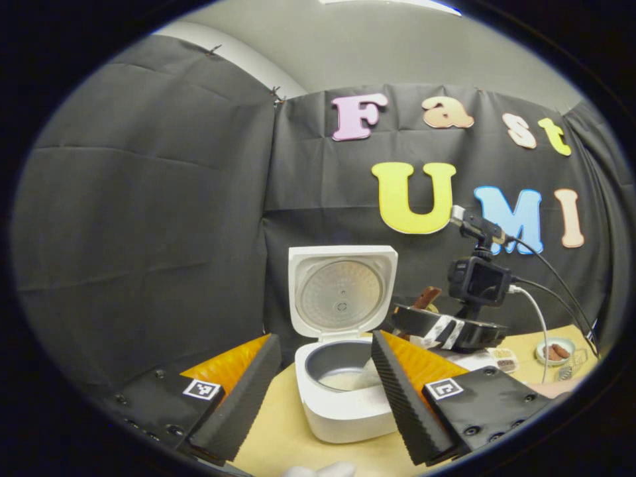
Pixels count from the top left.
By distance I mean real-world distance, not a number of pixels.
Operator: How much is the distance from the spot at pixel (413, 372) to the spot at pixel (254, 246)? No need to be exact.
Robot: 95 centimetres
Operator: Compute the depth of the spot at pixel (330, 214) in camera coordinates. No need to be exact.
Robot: 93 centimetres
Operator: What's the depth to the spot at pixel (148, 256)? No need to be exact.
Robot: 55 centimetres
